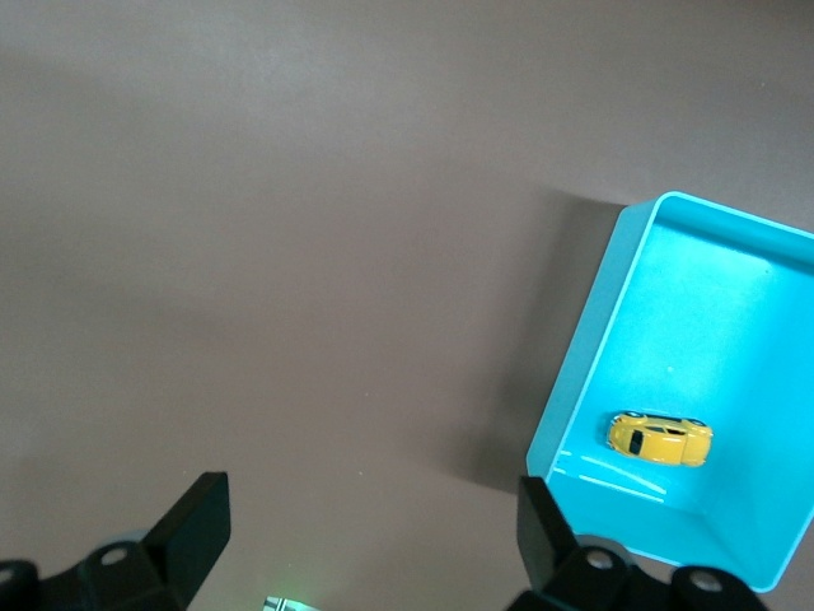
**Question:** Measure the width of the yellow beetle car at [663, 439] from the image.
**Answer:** 4.9 cm

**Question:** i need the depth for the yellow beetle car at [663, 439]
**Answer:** 50.1 cm

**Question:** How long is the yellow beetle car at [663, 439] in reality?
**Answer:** 10.0 cm

